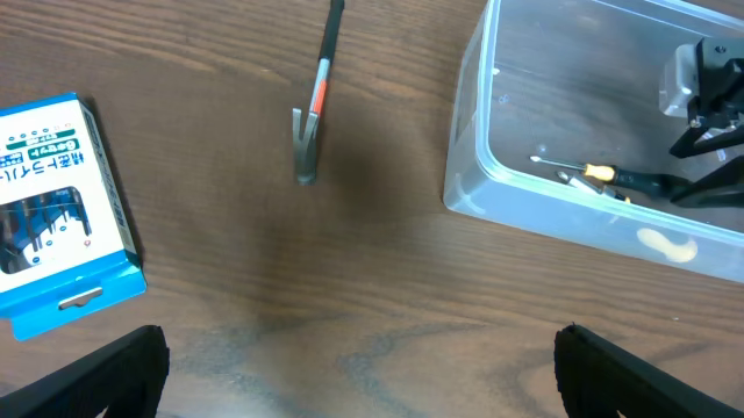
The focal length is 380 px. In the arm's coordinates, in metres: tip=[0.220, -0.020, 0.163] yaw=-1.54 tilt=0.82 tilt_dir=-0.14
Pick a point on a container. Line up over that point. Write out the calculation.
Container: at (564, 59)
Where the gripper would land: (325, 343)
Error right in the picture ≈ 0.222 m
Error up in the picture ≈ 0.269 m
Picture right, in the arm's axes = (cos(yaw), sin(yaw)) = (cos(-1.54), sin(-1.54)) = (0.031, -1.000)
Picture up, in the arm's axes = (-sin(yaw), cos(yaw)) = (1.000, 0.031)
Move = error right × picture right + error up × picture up = 0.222 × (0.031, -1.000) + 0.269 × (1.000, 0.031) = (0.276, -0.214) m
New position = tip + move = (0.220, -0.020) + (0.276, -0.214) = (0.496, -0.234) m
Length of the move = √(0.276² + (-0.214)²) = 0.349 m
Lined up before the move (within 0.02 m)? 0.349 ≥ 0.02, so no
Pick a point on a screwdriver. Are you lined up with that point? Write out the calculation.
Screwdriver: at (663, 186)
Where the gripper would land: (325, 343)
Error right in the picture ≈ 0.283 m
Error up in the picture ≈ 0.131 m
Picture right, in the arm's axes = (cos(yaw), sin(yaw)) = (cos(-1.54), sin(-1.54)) = (0.031, -1.000)
Picture up, in the arm's axes = (-sin(yaw), cos(yaw)) = (1.000, 0.031)
Move = error right × picture right + error up × picture up = 0.283 × (0.031, -1.000) + 0.131 × (1.000, 0.031) = (0.140, -0.279) m
New position = tip + move = (0.220, -0.020) + (0.140, -0.279) = (0.360, -0.299) m
Length of the move = √(0.140² + (-0.279)²) = 0.312 m
Lined up (within 0.02 m)? 0.312 ≥ 0.02, so no
